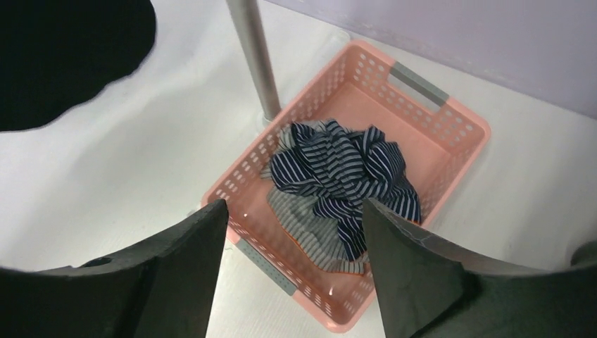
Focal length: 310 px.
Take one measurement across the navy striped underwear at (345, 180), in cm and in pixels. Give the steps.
Actual size: about 12.3 cm
Endpoints: (313, 214), (385, 141)
Size in pixels = sqrt((385 - 313)^2 + (214 - 141)^2) = 103 px
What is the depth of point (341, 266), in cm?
37.2
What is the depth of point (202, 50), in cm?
49.8
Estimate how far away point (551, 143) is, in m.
0.434
